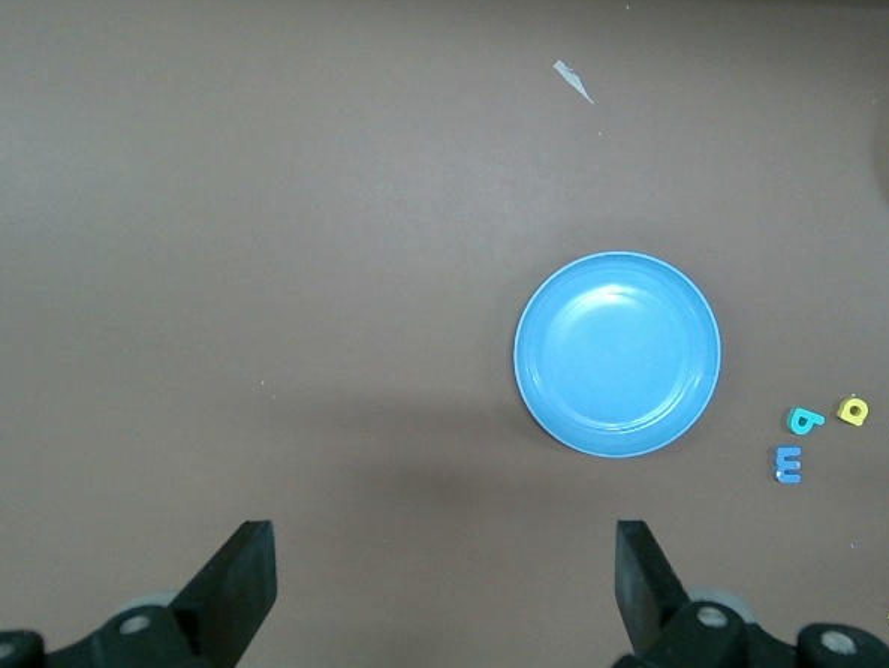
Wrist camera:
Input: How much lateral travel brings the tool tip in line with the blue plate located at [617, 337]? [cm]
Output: 14cm right
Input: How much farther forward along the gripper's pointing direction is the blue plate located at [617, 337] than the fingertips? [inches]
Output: Around 16in
